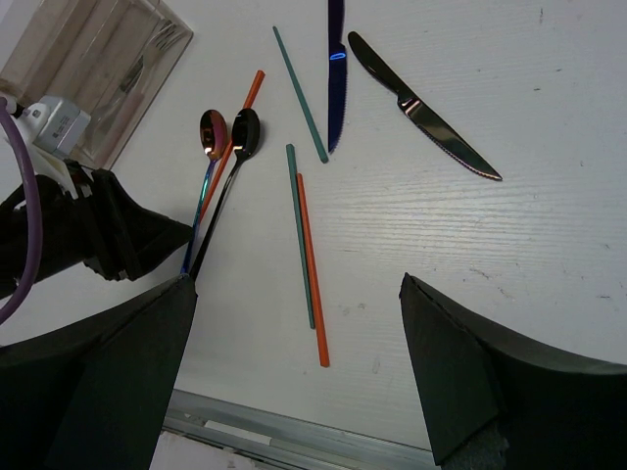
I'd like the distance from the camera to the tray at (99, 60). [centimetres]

roughly 56.5 centimetres

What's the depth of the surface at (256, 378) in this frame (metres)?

roughly 0.369 metres

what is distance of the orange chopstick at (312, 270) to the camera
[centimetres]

roughly 36.1 centimetres

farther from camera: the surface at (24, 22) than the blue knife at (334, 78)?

yes

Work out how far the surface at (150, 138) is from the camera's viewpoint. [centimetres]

roughly 49.2 centimetres

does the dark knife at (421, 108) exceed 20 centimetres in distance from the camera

yes

